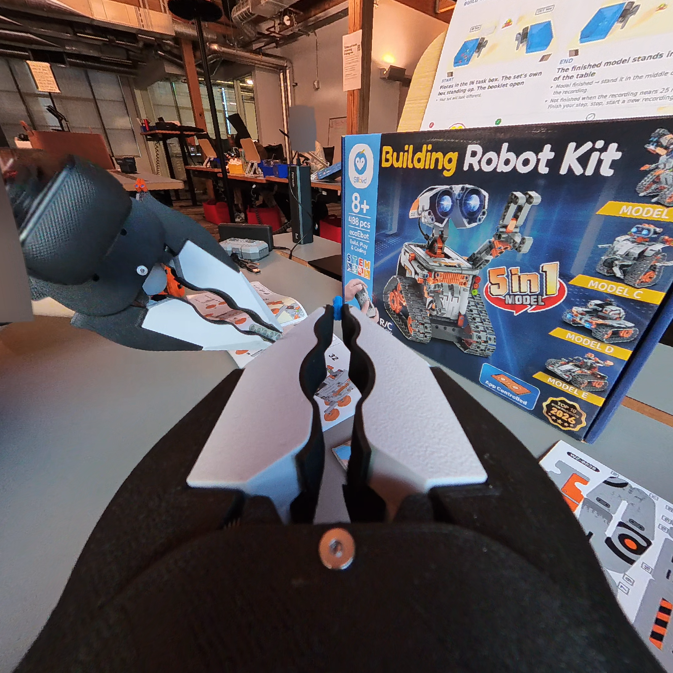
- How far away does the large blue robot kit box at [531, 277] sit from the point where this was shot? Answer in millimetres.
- approx. 236 millimetres
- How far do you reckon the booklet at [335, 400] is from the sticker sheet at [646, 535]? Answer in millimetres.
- approx. 230 millimetres
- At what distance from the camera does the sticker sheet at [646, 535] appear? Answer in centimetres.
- approx. 18.7 centimetres
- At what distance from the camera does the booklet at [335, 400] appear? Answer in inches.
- approx. 11.6 inches
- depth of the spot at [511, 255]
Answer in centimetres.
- approx. 24.3 centimetres
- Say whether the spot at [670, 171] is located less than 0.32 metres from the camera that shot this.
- yes
